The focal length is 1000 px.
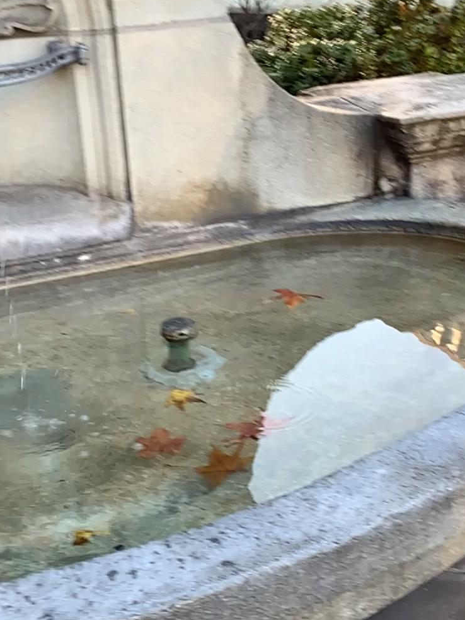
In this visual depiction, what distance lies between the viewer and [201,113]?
8.75 feet

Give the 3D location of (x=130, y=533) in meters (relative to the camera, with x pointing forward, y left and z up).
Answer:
(1.49, 0.15, -0.33)

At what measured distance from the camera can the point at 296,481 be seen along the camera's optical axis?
5.55ft

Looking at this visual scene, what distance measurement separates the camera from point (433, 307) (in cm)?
297

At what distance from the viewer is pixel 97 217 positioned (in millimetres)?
2670

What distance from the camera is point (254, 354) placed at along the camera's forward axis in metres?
2.44

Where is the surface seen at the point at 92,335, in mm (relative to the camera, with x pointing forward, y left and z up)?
(2639, 366, -67)

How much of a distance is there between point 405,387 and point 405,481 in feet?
1.14

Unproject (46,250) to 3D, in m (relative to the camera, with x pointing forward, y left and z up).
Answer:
(2.61, 0.49, 0.16)

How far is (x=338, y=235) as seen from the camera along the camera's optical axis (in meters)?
2.87

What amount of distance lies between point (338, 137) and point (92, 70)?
28.6 inches

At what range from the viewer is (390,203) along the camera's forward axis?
286 centimetres

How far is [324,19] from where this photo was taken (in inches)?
176

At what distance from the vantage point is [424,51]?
4020 millimetres
